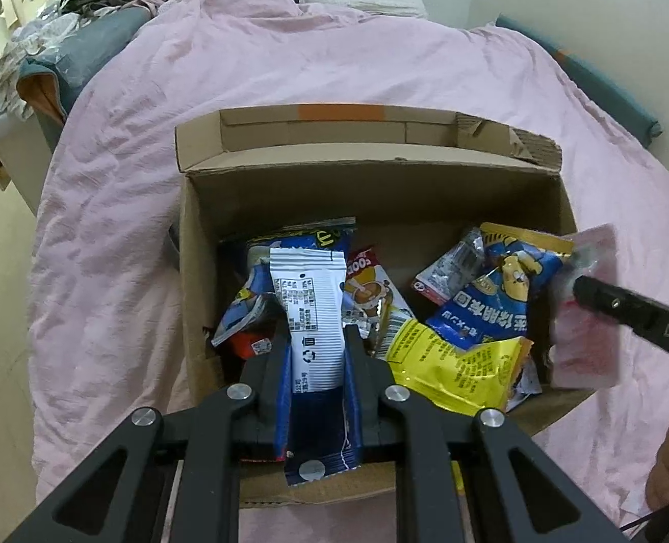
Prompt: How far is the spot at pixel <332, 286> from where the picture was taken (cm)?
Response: 11.2 cm.

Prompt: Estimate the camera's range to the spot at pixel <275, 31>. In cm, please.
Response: 63.5 cm.

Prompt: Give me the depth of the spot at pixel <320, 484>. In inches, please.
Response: 5.7 in.

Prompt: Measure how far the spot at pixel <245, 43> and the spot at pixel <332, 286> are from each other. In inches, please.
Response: 28.2 in.

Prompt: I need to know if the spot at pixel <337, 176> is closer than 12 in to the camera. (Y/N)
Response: Y.

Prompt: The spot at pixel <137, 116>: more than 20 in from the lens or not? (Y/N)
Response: N.

